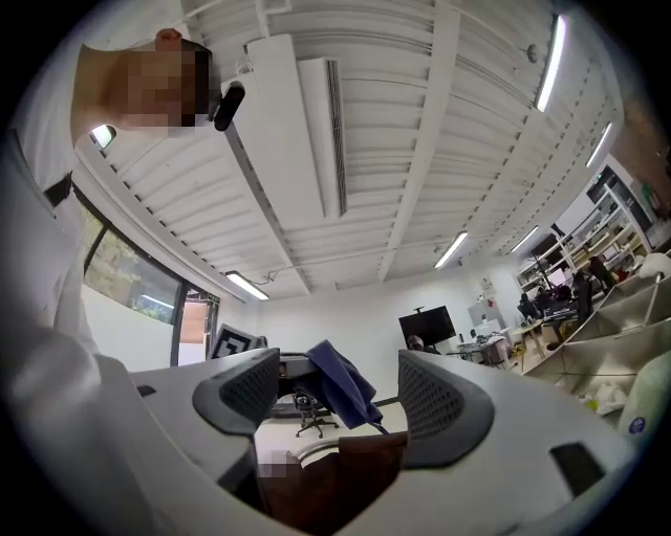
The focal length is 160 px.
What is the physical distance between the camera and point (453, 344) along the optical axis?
306.2 centimetres

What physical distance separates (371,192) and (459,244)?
2019 mm

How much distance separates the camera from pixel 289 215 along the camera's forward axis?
1.610 meters

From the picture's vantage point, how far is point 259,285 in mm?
3326

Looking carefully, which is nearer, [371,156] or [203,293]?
[371,156]

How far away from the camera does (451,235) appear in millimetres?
3081

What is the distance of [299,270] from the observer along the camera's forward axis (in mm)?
3093

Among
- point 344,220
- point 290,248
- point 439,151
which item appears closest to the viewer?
point 439,151

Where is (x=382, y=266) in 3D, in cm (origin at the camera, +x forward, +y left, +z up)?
(357.7, -103.9, 1.6)

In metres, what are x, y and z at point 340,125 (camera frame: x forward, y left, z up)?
(0.961, -0.023, 1.076)

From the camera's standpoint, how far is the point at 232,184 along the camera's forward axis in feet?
4.730

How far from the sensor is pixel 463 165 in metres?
1.613

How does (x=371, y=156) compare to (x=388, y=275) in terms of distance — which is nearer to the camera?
(x=371, y=156)

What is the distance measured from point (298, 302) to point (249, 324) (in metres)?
1.369

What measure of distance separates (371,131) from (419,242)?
2.408 meters

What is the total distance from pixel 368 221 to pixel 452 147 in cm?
153.1

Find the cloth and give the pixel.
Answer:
(338,383)

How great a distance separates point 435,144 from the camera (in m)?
1.175
